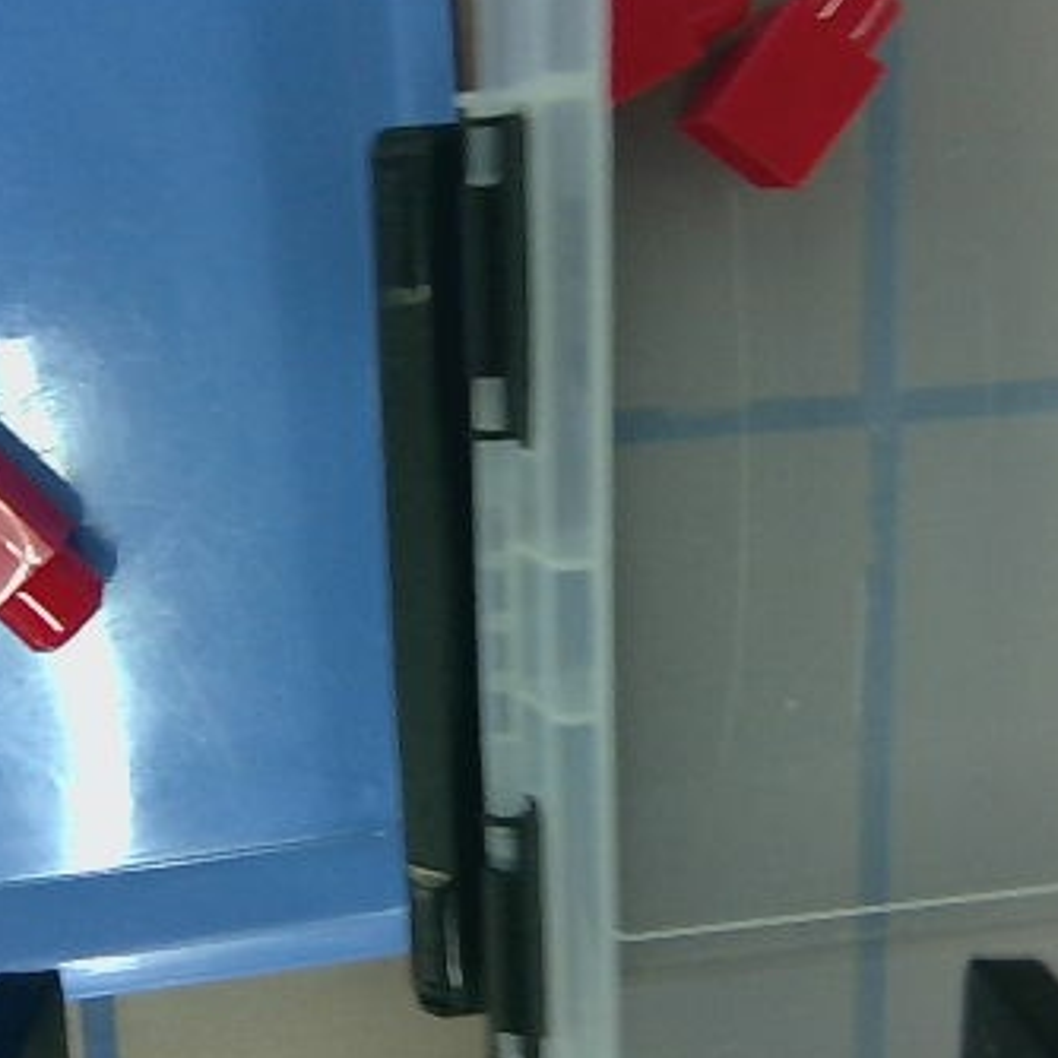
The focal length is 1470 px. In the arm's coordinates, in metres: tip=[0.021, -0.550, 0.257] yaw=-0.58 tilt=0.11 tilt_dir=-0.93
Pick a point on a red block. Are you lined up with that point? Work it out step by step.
Red block: at (780, 99)
Going straight down, the gripper lands at: (394, 673)
Error right in the picture ≈ 0.108 m
Error up in the picture ≈ 0.115 m
Picture right, in the arm's axes = (cos(yaw), sin(yaw)) = (cos(-0.58), sin(-0.58)) = (0.836, -0.548)
Picture up, in the arm's axes = (-sin(yaw), cos(yaw)) = (0.548, 0.836)
Move = error right × picture right + error up × picture up = 0.108 × (0.836, -0.548) + 0.115 × (0.548, 0.836) = (0.153, 0.037) m
Target = tip + move = (0.021, -0.550) + (0.153, 0.037) = (0.174, -0.513) m
Distance to move = √(0.153² + 0.037²) = 0.157 m
Lined up (within 0.02 m)? 0.157 ≥ 0.02, so no
